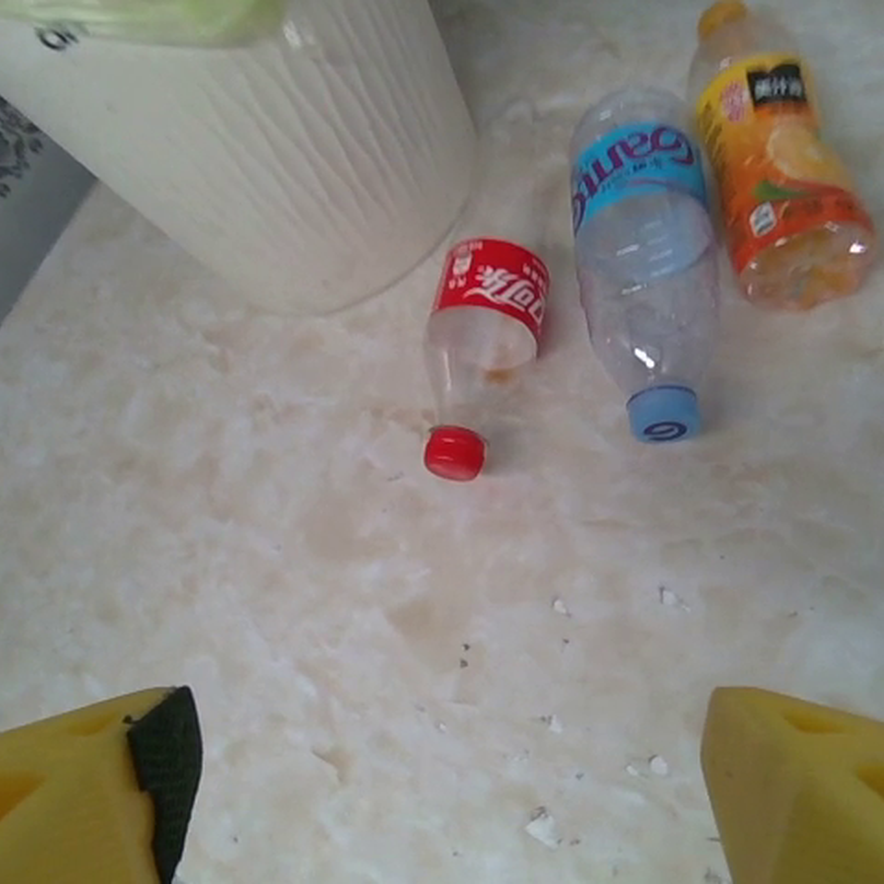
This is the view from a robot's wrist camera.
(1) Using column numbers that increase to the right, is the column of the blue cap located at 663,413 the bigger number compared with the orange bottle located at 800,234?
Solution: no
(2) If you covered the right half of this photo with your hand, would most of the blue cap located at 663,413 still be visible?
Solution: no
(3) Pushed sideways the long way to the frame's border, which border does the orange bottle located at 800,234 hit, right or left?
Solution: left
